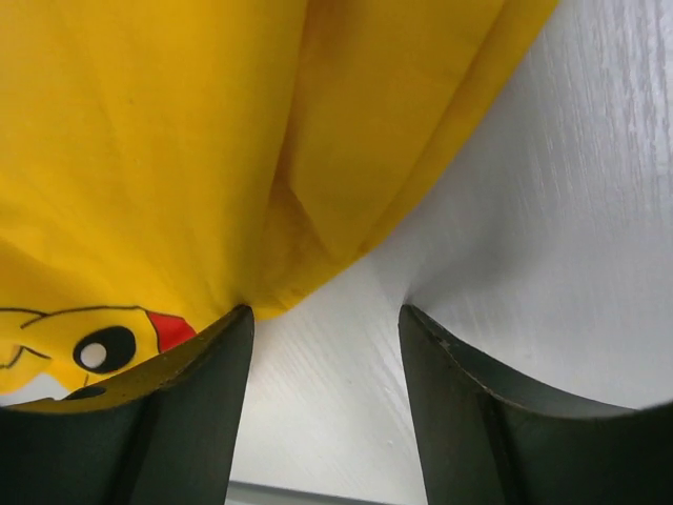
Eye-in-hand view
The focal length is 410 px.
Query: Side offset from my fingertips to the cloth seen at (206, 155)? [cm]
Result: Left by 3.7 centimeters
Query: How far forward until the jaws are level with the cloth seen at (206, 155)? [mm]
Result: 28 millimeters
